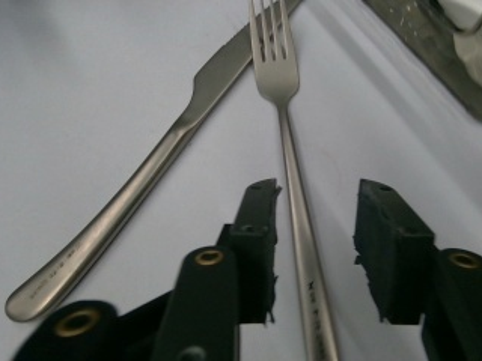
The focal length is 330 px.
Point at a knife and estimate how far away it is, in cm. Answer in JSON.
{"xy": [48, 286], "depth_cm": 14.5}
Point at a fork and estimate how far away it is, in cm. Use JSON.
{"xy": [274, 56], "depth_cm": 18.1}
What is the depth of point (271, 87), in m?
0.176
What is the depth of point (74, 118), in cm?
17.6
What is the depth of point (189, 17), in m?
0.197
